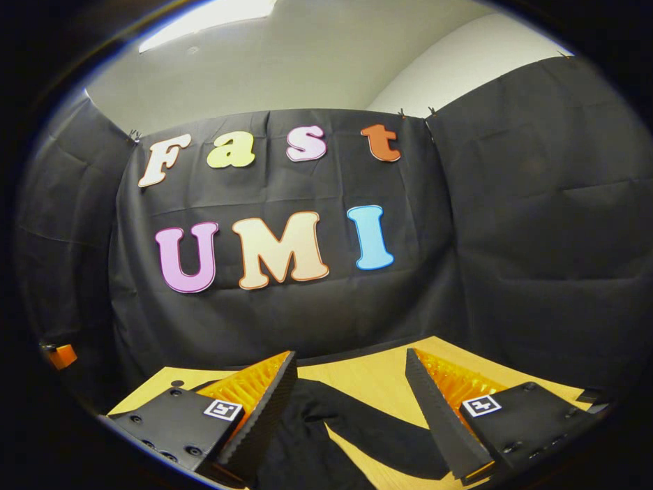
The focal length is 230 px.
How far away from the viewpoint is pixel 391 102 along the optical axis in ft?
4.78

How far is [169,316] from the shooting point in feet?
2.54

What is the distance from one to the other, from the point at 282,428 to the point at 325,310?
1.857ft

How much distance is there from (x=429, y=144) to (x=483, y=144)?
1.242 ft

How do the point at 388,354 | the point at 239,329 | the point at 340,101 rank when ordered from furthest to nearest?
the point at 340,101 > the point at 239,329 > the point at 388,354

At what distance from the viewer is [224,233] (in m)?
0.88

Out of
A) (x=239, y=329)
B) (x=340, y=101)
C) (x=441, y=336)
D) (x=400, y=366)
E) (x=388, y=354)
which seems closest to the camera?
(x=400, y=366)

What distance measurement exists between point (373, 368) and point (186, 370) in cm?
72.2

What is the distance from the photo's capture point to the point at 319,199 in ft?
3.21

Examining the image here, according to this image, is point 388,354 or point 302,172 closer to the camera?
point 388,354

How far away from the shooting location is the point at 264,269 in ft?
2.86

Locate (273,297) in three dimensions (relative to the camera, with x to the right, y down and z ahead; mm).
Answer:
(-210, 226, 858)

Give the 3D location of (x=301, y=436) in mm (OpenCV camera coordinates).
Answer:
(-64, 437, 308)

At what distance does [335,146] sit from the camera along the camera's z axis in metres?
1.05

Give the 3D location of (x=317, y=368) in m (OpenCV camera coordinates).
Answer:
(-0.037, 0.468, 0.672)

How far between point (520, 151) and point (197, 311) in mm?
1501

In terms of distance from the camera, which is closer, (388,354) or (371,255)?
(388,354)

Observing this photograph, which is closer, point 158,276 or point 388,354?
point 388,354

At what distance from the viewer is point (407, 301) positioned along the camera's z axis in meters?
0.94

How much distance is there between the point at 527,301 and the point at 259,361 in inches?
44.57

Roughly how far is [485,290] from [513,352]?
37.6 cm

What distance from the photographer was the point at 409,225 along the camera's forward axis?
1.00 meters

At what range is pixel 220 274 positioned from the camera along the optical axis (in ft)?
2.76
